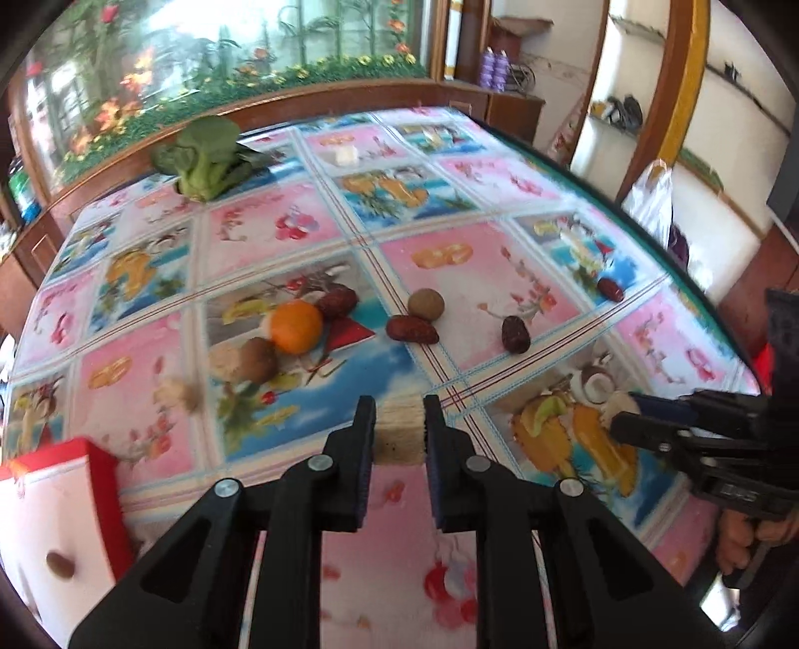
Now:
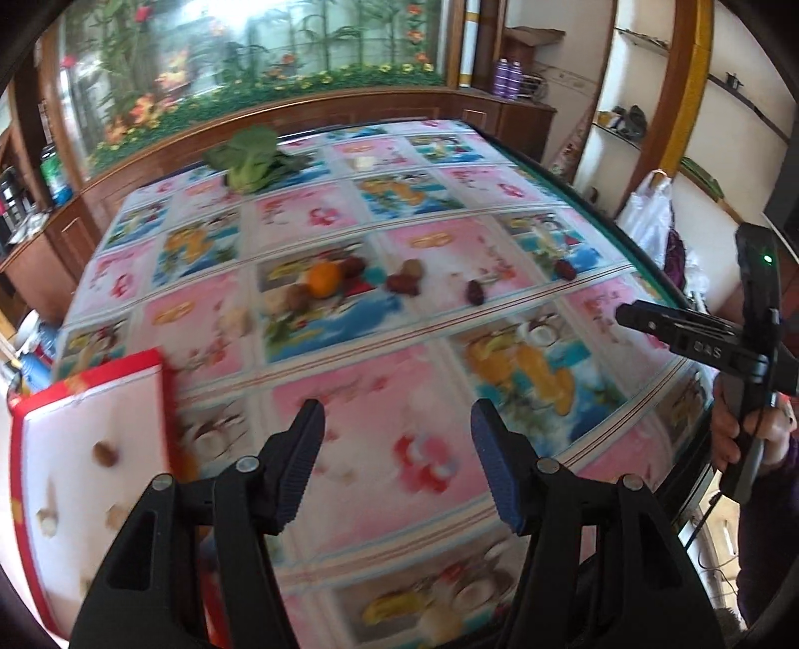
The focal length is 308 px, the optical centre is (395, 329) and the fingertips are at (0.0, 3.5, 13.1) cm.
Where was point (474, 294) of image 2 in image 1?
[515, 336]
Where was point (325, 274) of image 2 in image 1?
[296, 322]
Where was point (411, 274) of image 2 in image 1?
[423, 310]
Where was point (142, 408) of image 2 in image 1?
[84, 510]
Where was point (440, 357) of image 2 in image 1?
[478, 440]
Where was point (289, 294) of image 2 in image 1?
[248, 352]
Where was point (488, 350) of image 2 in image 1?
[539, 420]
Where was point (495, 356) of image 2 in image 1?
[549, 428]
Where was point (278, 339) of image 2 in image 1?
[236, 423]
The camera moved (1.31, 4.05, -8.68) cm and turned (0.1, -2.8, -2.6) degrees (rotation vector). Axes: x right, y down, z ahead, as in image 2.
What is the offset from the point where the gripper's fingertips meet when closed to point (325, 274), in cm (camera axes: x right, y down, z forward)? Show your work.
Match in image 1: (296, 322)
Lens distortion: small
Without the rotation = (296, 322) rotated by (-0.1, 2.8, 2.6) degrees = (313, 319)
Parallax in y = 319 - 274 = 45 px
Pixels from centre = 319 - 329 = -10 px
Depth = (focal length × move down - pixels from centre × move ahead) / parallax = (308 × 4.05 - (-10) × (-8.68)) / 45 = (1247.4 - 86.8) / 45 = 1160.6 / 45 = 25.8 cm
Right of the camera ≈ -6.1 cm
Down from the camera ≈ -4.7 cm
From the fingertips = (right, down, depth) - fingertips = (-6.1, -4.7, 25.8) - (0.0, 3.5, 13.1) = (-6.1, -8.2, 12.7) cm
Would closing now pinch that exact spot? no
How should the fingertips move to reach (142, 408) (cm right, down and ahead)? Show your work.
Match in image 1: (84, 510)
Lens distortion: too large to triangulate
Estimated depth ≈ 18.5 cm
Right of the camera ≈ -21.1 cm
Down from the camera ≈ 6.6 cm
From the fingertips = (right, down, depth) - fingertips = (-21.1, 6.6, 18.5) - (0.0, 3.5, 13.1) = (-21.1, 3.1, 5.4) cm
Would closing now pinch that exact spot? no
